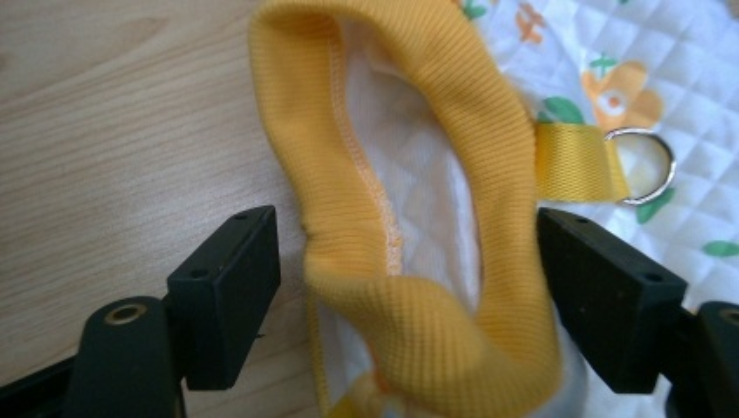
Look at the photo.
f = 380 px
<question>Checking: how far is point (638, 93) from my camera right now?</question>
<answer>12.1 cm</answer>
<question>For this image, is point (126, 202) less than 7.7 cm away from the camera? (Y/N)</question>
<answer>N</answer>
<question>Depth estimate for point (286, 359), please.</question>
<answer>10.4 cm</answer>
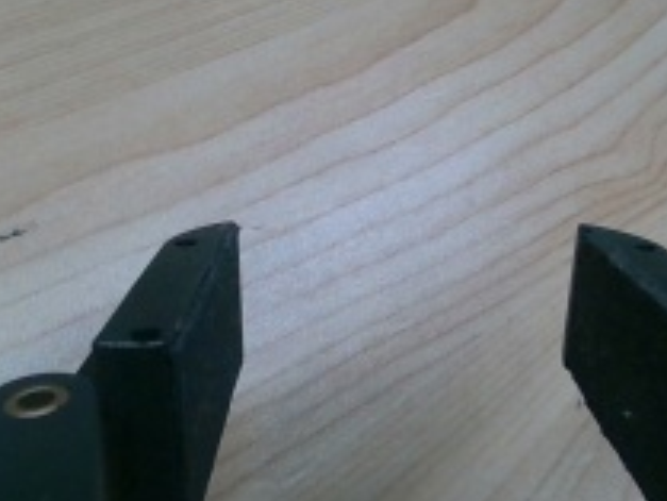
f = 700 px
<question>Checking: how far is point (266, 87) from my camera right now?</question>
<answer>15.8 cm</answer>
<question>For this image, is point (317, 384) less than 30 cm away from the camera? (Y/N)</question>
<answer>Y</answer>
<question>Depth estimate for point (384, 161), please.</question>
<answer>15.2 cm</answer>
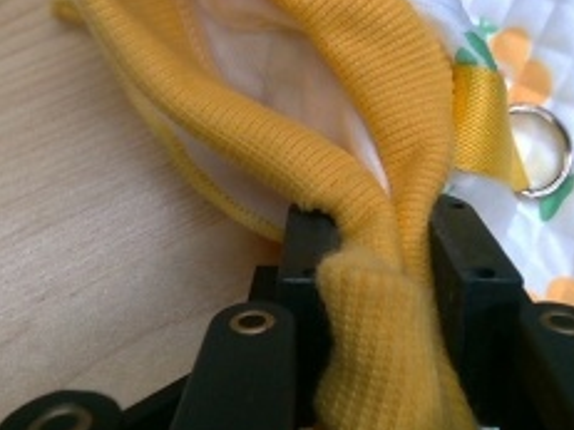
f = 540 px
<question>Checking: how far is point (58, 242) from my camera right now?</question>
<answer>13.3 cm</answer>
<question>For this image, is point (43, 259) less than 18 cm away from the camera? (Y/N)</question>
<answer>Y</answer>
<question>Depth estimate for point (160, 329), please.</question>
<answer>12.9 cm</answer>
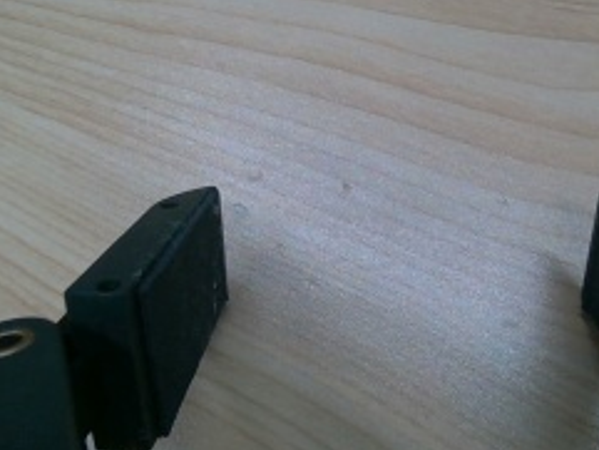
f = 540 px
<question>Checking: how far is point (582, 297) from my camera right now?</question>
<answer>9.8 cm</answer>
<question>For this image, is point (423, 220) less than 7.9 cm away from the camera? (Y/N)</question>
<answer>N</answer>
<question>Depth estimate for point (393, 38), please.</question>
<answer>13.2 cm</answer>
